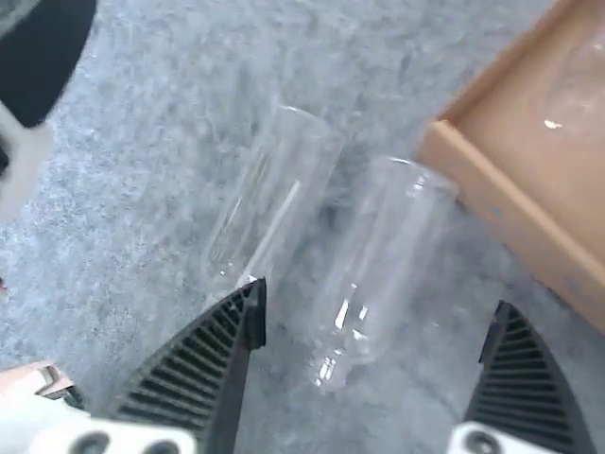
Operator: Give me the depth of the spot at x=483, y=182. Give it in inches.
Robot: 7.4
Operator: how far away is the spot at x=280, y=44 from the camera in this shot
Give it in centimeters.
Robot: 26.6
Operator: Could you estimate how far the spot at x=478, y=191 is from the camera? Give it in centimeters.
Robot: 20.0
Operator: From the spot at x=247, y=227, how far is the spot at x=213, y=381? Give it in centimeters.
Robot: 15.8
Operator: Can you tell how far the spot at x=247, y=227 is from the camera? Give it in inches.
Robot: 9.7
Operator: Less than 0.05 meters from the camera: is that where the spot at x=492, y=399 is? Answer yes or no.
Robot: No
